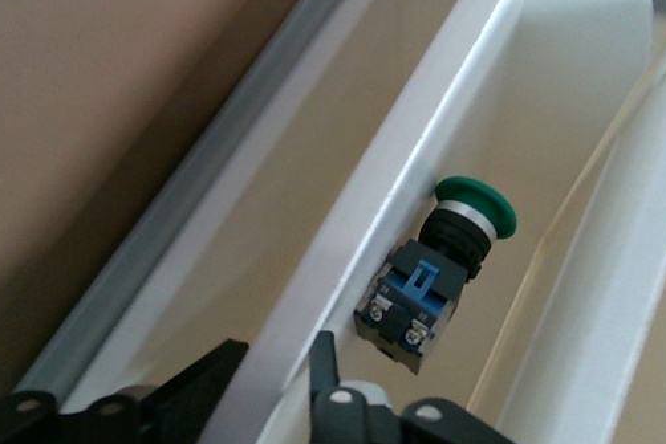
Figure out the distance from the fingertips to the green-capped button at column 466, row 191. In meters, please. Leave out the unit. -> 0.112
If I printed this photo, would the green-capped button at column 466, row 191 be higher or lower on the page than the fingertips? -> higher
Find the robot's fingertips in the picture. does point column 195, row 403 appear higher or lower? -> lower
